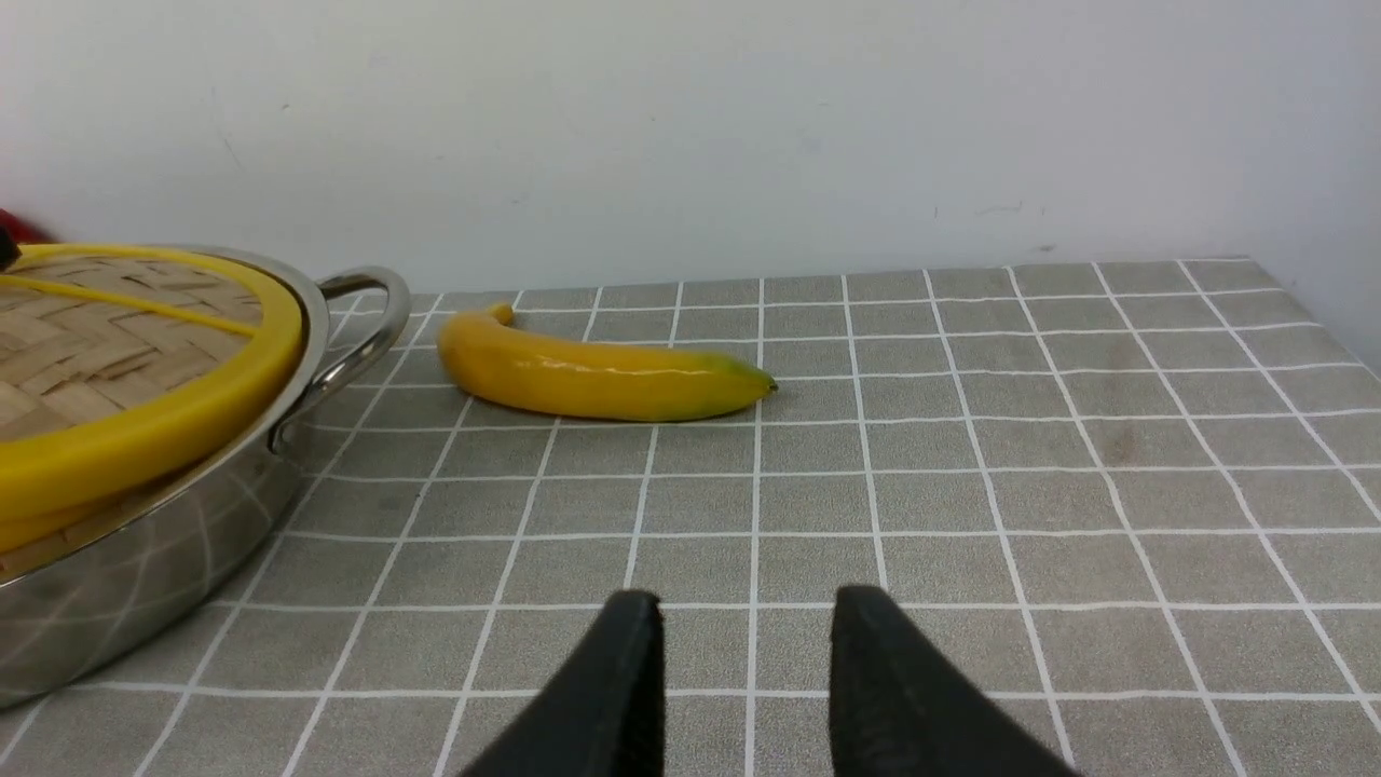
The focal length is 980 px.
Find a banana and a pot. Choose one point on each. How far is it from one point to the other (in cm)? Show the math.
Banana: at (539, 373), depth ≈ 45.5 cm
Pot: at (108, 586), depth ≈ 30.8 cm
Difference in the image plane ≈ 13.1 cm
Depth difference = 45.5 - 30.8 = 14.7 cm
Straight-line distance = √(difference in the image plane² + depth difference²) = √(13.1² + 14.7²) = 19.7 cm
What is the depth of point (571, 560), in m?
0.378
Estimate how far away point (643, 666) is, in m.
0.097
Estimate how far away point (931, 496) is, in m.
0.399
